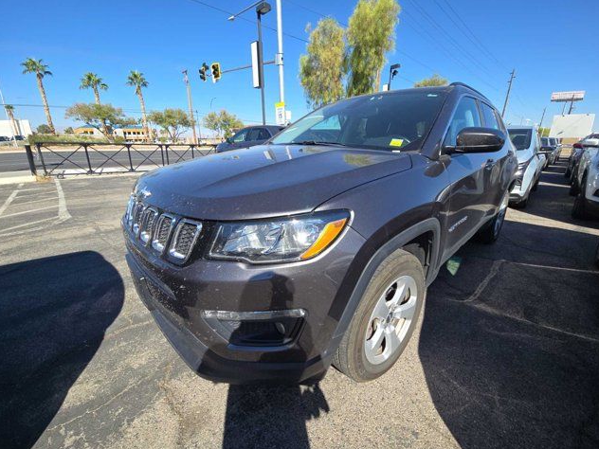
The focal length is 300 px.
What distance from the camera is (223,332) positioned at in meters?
1.33

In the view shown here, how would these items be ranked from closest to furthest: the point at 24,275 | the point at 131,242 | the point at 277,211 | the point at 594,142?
the point at 277,211, the point at 131,242, the point at 24,275, the point at 594,142

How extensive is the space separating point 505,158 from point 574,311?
1.82 meters

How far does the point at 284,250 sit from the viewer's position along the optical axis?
1.27 metres

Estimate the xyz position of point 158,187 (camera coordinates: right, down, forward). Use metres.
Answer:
(-0.81, -0.22, 1.72)

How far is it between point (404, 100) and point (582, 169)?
261 inches

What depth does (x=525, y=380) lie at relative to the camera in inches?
73.8

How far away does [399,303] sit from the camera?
6.22 ft

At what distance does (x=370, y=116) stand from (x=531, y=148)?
5.58 m

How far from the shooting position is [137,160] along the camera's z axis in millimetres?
19981

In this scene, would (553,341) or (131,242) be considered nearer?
(131,242)

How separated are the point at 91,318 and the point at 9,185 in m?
10.4

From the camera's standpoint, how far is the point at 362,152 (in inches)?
78.6

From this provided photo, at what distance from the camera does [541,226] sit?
5133 mm

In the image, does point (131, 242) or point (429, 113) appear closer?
point (131, 242)

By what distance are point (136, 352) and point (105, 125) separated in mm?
61053

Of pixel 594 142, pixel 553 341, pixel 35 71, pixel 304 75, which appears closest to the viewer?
pixel 553 341

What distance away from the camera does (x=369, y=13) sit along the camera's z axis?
764 inches

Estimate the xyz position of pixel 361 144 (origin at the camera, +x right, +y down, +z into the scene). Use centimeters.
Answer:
(48, -62, 229)

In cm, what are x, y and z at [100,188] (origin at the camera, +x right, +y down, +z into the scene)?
(-607, -112, 913)

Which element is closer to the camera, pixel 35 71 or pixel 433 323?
pixel 433 323

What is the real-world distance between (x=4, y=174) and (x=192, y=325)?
50.4 feet

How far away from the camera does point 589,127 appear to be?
3022 centimetres
